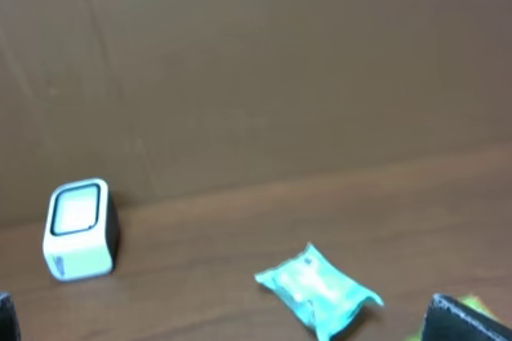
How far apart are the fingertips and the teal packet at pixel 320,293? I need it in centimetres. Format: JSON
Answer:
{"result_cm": 38.3}
